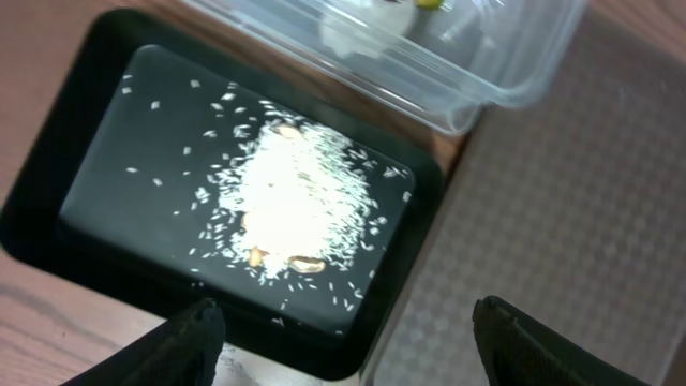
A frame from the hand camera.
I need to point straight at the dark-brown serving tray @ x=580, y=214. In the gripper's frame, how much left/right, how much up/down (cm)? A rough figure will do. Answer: right: 22 cm / down: 8 cm
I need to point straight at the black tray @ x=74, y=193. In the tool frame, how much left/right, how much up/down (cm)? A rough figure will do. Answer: left: 21 cm / down: 5 cm
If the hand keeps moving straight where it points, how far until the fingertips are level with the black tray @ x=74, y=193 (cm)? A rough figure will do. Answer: 17 cm
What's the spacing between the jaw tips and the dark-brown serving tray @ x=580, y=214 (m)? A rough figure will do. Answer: 0.31 m
